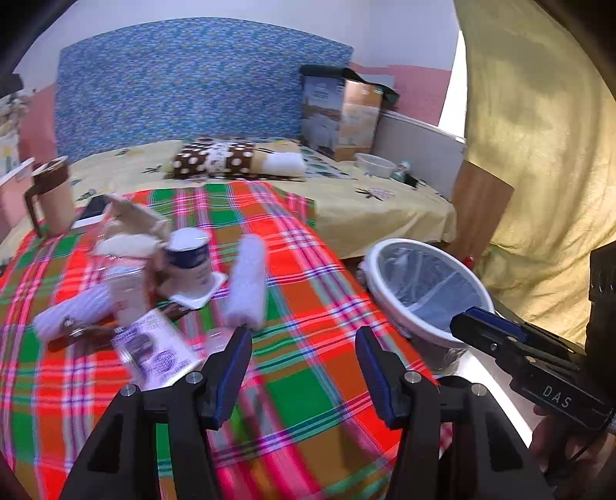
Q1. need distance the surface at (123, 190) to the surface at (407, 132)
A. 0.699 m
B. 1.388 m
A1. B

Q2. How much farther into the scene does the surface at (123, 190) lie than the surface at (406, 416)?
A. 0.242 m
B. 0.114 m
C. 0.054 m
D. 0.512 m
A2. D

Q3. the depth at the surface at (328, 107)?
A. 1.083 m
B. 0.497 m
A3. A

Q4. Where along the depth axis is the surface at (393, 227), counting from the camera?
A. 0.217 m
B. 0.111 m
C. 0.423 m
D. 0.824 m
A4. D

